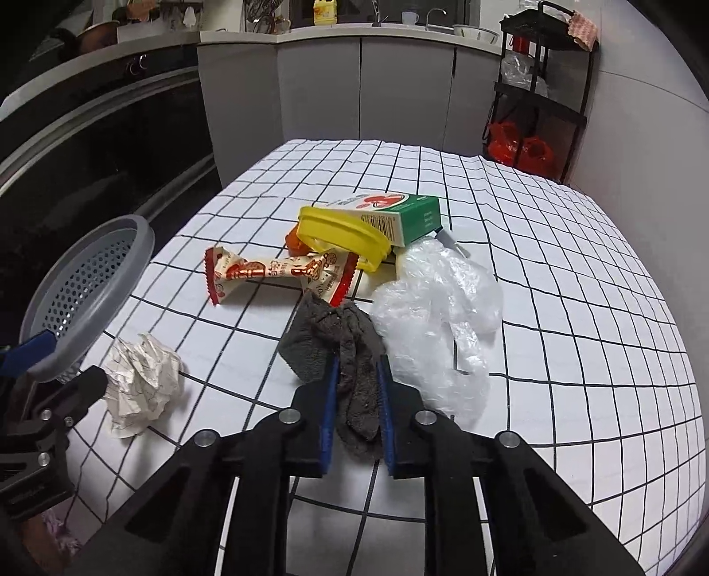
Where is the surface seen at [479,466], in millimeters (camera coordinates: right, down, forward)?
(35, 47, 62)

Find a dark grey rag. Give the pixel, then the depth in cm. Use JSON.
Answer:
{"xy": [340, 350], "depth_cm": 12.1}

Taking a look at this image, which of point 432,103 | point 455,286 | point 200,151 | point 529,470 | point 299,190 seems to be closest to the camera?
point 529,470

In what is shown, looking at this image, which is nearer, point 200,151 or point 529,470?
point 529,470

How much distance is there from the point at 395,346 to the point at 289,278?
0.361ft

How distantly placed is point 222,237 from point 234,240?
20 millimetres

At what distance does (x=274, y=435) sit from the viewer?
6.8 cm

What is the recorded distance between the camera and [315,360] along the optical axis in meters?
0.130

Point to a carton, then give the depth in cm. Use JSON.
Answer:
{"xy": [399, 212], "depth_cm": 17.5}

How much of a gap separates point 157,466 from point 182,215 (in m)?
0.688

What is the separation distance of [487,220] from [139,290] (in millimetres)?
378

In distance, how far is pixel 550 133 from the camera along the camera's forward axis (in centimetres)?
62.9

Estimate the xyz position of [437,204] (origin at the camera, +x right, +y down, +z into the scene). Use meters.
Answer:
(0.064, -0.077, 0.198)

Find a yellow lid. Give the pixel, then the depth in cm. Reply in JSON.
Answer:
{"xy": [340, 234], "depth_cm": 17.1}

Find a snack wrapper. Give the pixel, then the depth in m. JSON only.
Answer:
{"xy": [275, 270], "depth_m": 0.176}

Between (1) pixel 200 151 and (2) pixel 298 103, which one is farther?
(2) pixel 298 103

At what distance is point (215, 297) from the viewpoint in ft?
0.636

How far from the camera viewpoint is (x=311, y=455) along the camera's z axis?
2.55 inches

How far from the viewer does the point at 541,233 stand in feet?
0.916

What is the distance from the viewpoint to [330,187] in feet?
1.083

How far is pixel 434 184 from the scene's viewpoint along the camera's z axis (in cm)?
34.0

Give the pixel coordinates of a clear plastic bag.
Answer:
(443, 306)
